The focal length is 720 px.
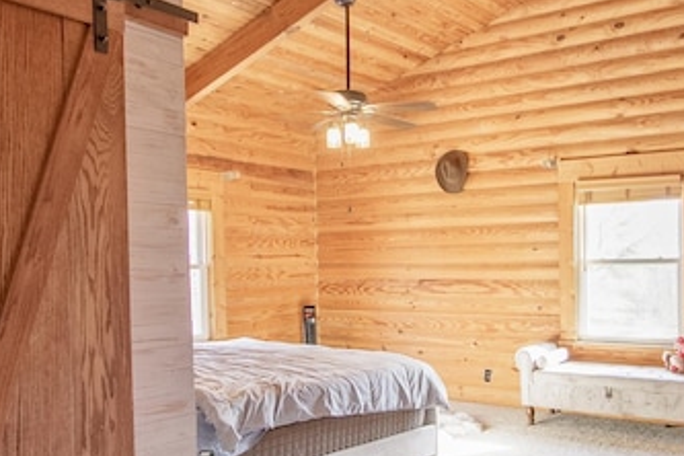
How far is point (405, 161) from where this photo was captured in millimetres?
6913

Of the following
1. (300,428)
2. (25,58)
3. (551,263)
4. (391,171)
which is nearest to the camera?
(25,58)

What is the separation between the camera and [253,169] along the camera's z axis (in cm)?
701

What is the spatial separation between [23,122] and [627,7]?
15.7 ft

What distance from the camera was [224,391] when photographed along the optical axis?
3462mm

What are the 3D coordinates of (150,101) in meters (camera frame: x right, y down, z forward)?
(-0.61, -0.41, 2.49)

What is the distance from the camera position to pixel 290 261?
735 cm

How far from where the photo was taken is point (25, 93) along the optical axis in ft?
6.90

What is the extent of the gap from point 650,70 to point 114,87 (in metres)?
4.38

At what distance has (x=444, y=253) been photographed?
6.64 meters

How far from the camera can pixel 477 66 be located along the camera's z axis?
21.0 feet

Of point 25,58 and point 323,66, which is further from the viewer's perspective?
point 323,66

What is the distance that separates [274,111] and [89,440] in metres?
5.19

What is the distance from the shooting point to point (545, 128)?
5956 mm

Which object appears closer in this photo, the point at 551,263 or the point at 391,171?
the point at 551,263

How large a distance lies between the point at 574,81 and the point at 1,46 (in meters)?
4.71

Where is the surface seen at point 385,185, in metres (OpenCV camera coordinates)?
(0.44, -0.41, 7.08)

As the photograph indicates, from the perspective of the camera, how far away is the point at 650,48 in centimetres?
533

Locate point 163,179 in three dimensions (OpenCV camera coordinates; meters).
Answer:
(-0.58, -0.16, 2.51)

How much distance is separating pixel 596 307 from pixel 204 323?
343cm

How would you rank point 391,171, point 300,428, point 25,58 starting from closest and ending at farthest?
point 25,58 < point 300,428 < point 391,171

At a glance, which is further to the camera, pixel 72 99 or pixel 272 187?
pixel 272 187

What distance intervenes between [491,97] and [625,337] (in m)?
2.39
